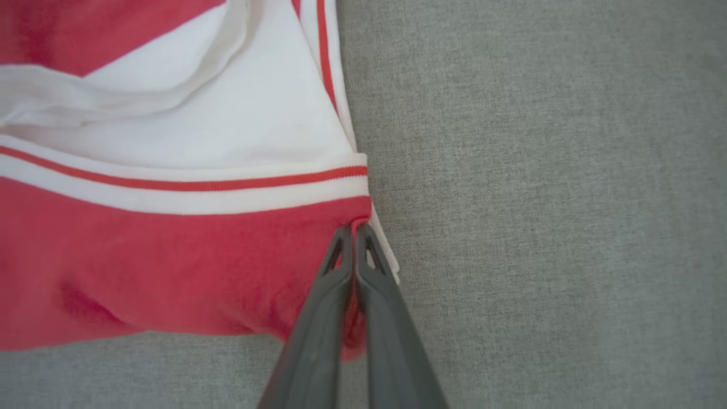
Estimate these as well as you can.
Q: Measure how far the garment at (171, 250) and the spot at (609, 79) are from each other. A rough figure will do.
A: Estimated: 20 cm.
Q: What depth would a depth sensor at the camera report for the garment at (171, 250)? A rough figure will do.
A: Somewhere near 11 cm.
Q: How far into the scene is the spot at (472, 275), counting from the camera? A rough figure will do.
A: About 11 cm.
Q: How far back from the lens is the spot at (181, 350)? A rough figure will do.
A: Roughly 12 cm from the viewpoint.
